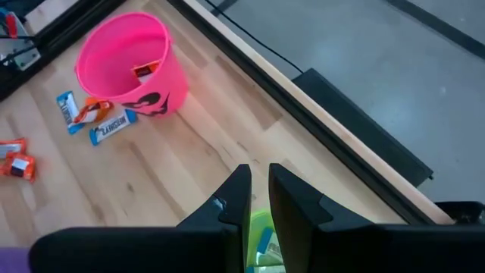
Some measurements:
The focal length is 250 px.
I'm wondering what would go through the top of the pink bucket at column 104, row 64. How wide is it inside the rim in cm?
13.6
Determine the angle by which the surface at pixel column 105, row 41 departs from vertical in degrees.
9
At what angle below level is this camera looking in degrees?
69
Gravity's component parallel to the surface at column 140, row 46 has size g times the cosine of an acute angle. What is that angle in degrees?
20
